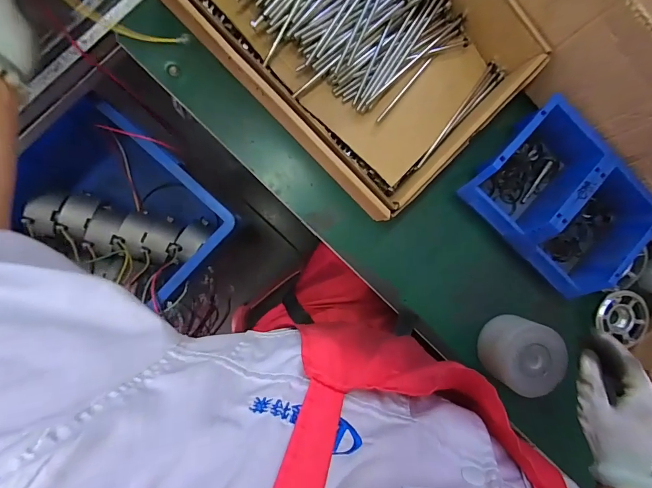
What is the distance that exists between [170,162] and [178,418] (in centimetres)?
44.3

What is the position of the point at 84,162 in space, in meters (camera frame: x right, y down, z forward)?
(-0.409, -0.139, 0.679)

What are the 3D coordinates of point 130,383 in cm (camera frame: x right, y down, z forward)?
(-10.8, 7.8, 22.1)

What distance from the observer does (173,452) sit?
18.6 centimetres

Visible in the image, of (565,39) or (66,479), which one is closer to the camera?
(66,479)

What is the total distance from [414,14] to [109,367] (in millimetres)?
454

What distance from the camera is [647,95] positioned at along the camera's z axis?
372 millimetres

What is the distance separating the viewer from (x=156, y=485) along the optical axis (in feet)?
0.56

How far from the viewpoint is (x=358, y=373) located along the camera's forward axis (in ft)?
0.88

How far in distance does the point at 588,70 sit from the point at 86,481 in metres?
0.55

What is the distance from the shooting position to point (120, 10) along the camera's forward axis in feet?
1.50

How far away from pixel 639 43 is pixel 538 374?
36.5 centimetres

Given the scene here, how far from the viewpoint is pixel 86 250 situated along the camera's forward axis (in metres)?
0.63

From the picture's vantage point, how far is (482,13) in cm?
44.5

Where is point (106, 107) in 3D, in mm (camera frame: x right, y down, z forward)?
(-304, -191, 552)

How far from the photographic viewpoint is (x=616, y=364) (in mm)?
364

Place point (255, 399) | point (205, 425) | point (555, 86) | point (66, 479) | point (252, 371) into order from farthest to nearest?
point (555, 86) > point (252, 371) > point (255, 399) > point (205, 425) > point (66, 479)

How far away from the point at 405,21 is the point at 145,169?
1.719ft

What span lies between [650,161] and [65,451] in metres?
0.59

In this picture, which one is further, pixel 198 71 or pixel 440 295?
pixel 440 295

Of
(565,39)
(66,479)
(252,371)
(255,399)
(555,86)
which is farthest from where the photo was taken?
(555,86)

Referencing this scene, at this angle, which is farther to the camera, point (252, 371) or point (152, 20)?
point (152, 20)

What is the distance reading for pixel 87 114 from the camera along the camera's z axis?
0.66 m
